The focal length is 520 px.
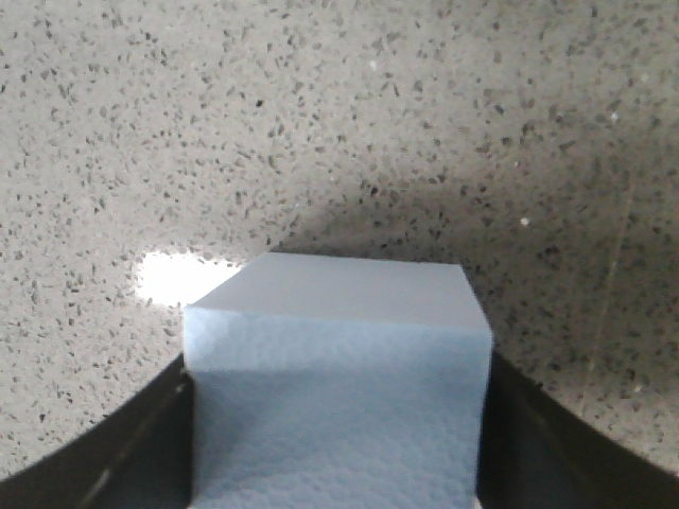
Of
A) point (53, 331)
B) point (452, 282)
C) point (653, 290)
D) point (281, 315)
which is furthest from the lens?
point (53, 331)

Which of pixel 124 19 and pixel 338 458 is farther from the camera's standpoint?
pixel 124 19

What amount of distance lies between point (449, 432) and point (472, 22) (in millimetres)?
109

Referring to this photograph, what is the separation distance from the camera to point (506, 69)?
14.7cm

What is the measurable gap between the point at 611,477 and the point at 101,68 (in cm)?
16.5

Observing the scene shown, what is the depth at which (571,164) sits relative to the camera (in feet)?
0.486

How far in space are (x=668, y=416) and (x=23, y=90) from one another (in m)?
0.220

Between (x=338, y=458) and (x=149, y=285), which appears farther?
(x=149, y=285)

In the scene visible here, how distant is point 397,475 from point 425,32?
11.5 centimetres

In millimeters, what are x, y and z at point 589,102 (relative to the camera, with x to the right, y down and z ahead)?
(70, -39, 145)

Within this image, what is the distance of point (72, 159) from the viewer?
0.167 metres

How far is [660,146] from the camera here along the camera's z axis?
0.145 meters

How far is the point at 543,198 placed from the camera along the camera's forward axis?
0.493 feet

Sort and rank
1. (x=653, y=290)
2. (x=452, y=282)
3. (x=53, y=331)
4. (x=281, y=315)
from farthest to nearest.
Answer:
1. (x=53, y=331)
2. (x=653, y=290)
3. (x=452, y=282)
4. (x=281, y=315)

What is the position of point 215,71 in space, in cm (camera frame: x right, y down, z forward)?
(-3.6, -5.1, 15.7)

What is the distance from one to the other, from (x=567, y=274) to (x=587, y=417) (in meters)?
0.044

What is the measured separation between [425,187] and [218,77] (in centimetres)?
7.0

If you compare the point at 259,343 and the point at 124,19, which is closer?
the point at 259,343

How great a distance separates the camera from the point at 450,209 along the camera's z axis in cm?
15.4

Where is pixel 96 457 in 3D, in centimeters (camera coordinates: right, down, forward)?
(-3.3, 3.0, 7.3)

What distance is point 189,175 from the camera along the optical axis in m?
0.163

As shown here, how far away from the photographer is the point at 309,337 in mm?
96

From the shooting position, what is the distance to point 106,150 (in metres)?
0.165
